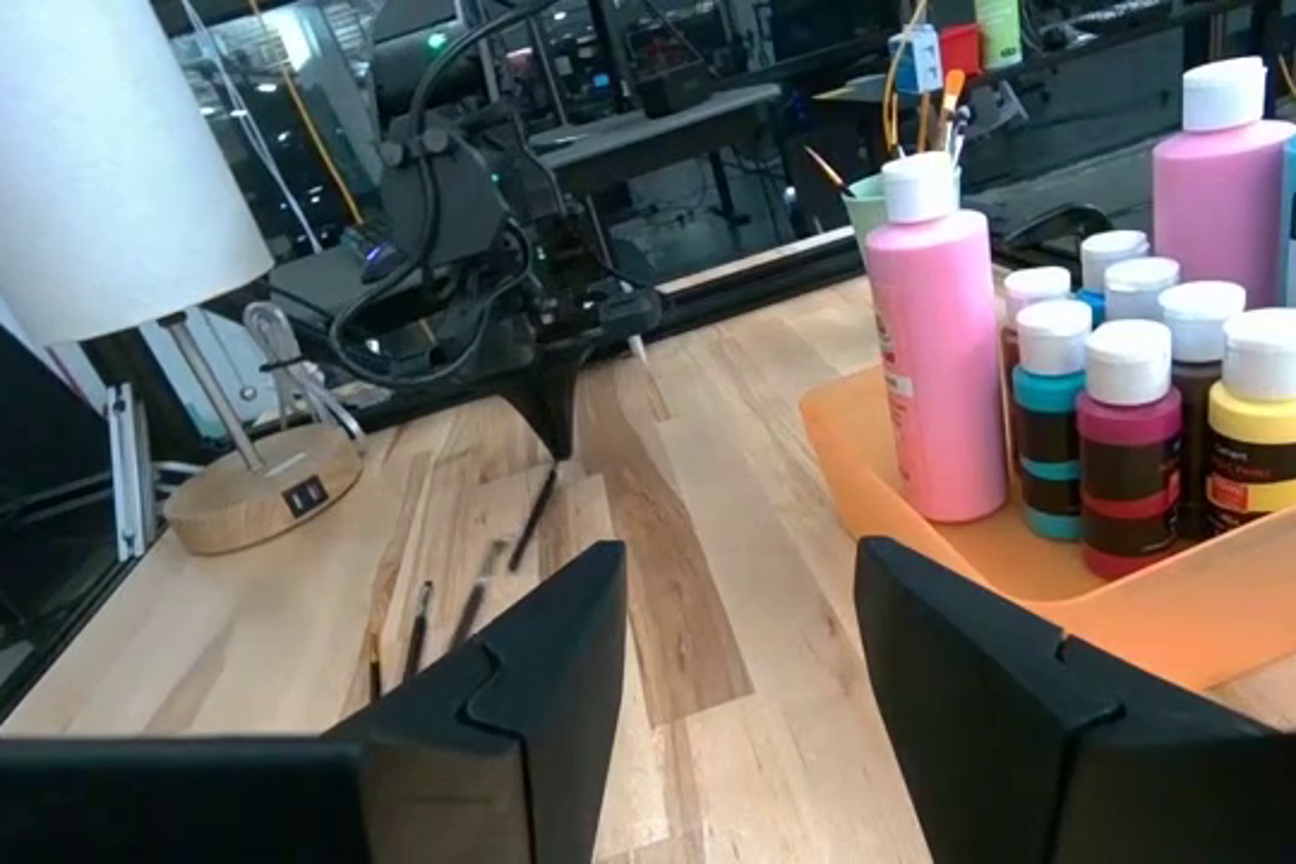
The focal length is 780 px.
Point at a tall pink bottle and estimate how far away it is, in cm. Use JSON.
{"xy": [930, 250], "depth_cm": 30.5}
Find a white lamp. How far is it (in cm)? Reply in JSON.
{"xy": [54, 133], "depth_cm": 44.7}
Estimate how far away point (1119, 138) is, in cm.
380.2
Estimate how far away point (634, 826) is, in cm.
26.6
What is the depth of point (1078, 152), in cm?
375.2
